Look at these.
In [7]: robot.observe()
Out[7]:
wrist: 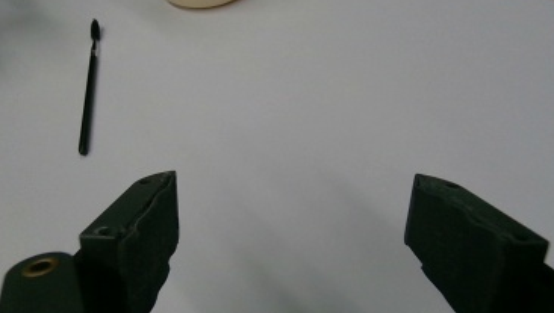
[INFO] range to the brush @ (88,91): 0.257m.
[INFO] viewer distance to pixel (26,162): 0.217m.
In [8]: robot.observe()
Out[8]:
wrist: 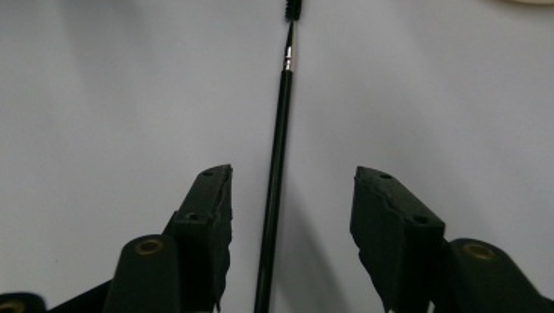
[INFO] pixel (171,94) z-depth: 0.160m.
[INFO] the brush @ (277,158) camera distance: 0.147m.
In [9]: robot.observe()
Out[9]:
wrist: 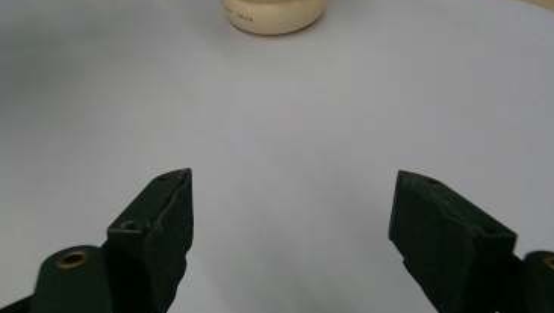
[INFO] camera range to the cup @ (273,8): 0.291m.
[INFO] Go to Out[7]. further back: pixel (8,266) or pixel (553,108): Pixel (553,108).
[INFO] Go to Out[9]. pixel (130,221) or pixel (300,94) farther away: Pixel (300,94).
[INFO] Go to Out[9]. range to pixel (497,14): 0.315m.
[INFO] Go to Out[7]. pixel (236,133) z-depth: 0.224m.
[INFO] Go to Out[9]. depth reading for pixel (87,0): 0.384m.
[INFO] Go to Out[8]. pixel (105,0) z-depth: 0.178m.
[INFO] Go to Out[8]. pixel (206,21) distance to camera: 0.173m.
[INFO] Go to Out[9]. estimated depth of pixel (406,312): 0.163m.
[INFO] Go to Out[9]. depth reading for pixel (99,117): 0.261m.
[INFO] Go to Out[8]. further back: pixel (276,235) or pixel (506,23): Pixel (506,23).
